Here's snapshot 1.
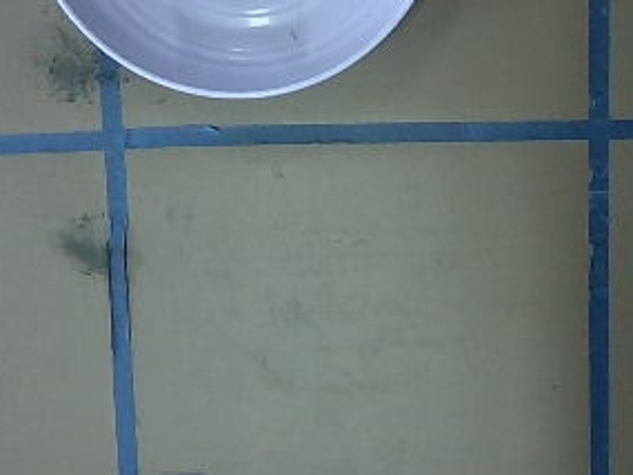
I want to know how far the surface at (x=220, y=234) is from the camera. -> Roughly 0.527 metres.
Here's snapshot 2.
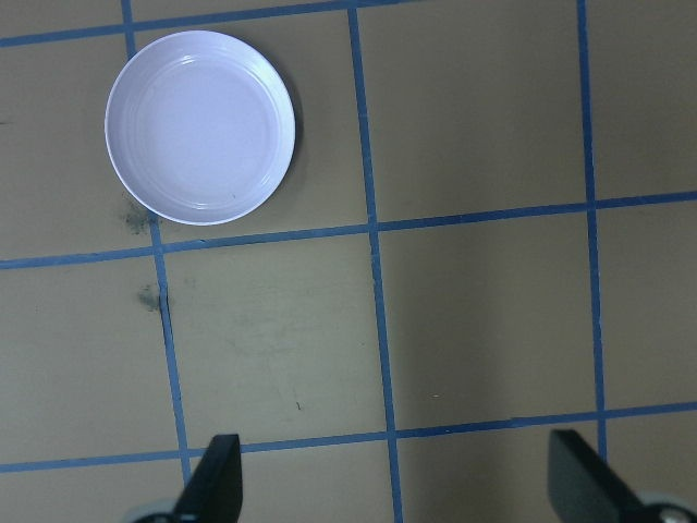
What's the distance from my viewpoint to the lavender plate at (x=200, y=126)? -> Roughly 0.545 metres.
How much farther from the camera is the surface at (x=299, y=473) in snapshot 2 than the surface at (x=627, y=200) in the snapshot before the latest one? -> 0.090 metres.
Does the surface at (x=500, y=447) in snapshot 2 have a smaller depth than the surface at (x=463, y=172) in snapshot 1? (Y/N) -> N.
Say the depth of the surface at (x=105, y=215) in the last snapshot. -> Roughly 0.558 metres.
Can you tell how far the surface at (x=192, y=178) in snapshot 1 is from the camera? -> Roughly 0.523 metres.
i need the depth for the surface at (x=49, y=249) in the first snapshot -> Roughly 0.542 metres.
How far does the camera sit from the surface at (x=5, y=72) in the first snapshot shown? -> Roughly 0.527 metres.
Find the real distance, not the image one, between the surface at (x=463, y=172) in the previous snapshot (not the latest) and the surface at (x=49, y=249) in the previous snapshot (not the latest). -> Roughly 0.212 metres.
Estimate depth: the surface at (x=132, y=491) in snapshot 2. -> Roughly 0.585 metres.
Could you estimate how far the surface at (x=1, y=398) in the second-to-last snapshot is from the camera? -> Roughly 0.563 metres.
